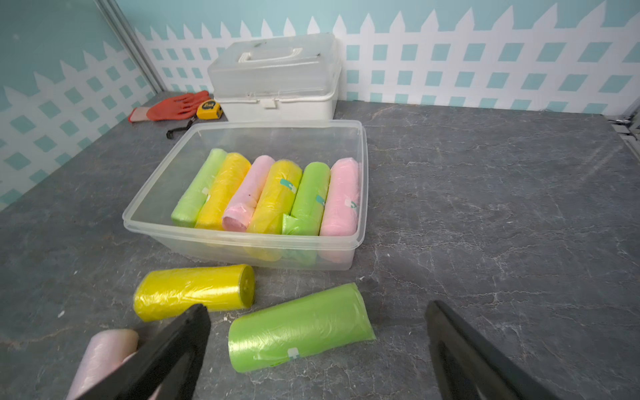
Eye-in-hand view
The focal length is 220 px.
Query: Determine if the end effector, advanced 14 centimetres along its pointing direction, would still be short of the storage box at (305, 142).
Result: yep
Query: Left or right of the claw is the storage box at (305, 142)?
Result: left
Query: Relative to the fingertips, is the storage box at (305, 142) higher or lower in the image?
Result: The storage box at (305, 142) is higher in the image.
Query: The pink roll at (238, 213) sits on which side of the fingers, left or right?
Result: Left, judging by the image.
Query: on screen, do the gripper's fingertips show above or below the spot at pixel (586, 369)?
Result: The gripper's fingertips appear above the spot at pixel (586, 369) in the photo.
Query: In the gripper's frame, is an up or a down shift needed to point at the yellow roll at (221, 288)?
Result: Shift down.
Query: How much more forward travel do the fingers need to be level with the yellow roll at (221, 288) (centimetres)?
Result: Close to 12 centimetres.
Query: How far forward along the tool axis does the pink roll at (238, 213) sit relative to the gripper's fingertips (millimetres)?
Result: 202 millimetres along the approach axis.
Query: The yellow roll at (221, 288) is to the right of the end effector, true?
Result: nope
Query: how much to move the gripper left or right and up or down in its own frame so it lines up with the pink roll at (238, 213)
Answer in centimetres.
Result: It's 11 centimetres to the left and 7 centimetres down.
